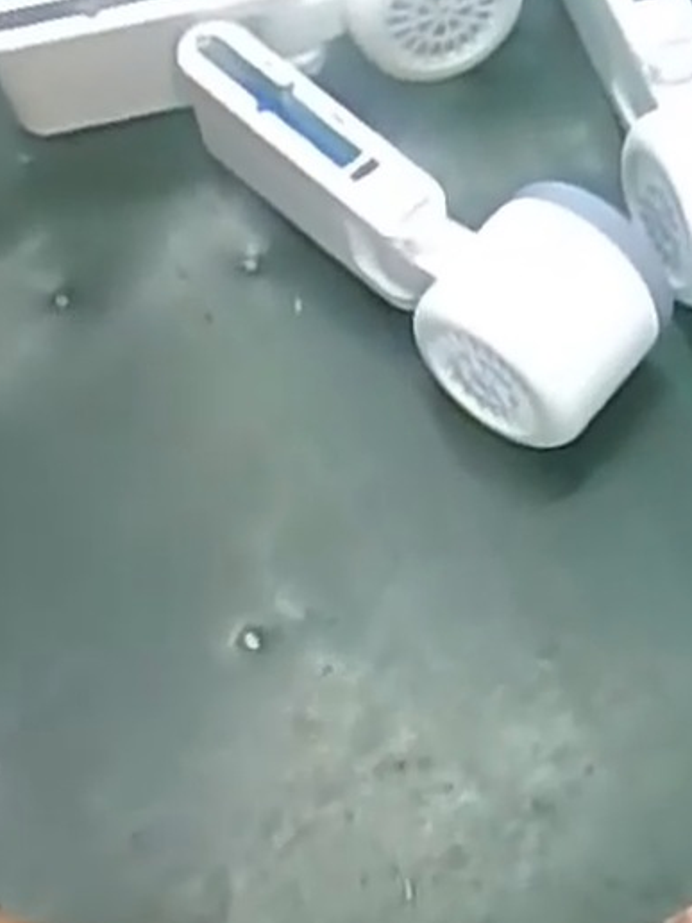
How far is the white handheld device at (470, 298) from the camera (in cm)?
41.4
